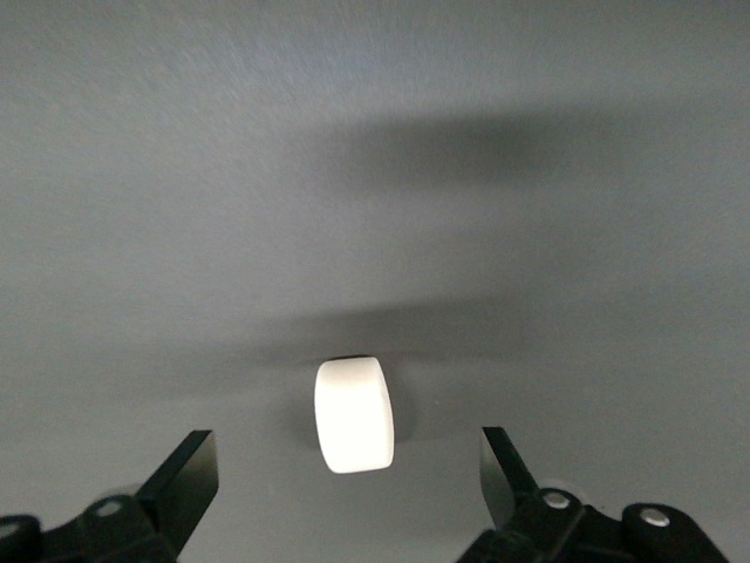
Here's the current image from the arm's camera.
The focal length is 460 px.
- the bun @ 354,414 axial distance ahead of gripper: 0.06 m
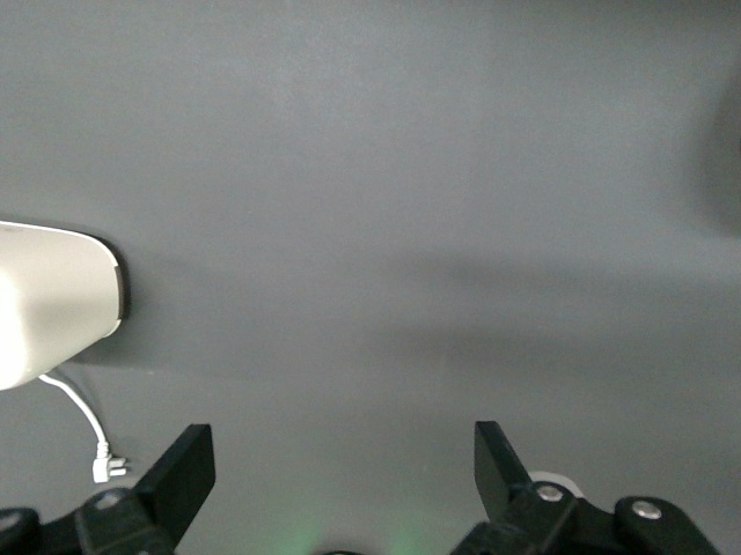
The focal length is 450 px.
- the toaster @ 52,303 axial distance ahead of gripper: 0.27 m
